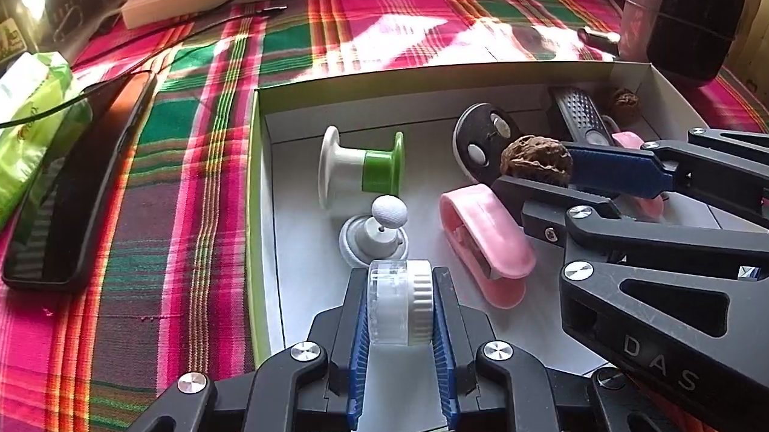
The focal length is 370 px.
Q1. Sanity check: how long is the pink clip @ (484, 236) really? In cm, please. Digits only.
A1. 4.7

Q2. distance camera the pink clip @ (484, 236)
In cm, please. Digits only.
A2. 12.6

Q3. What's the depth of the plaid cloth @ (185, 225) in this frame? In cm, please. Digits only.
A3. 15.2

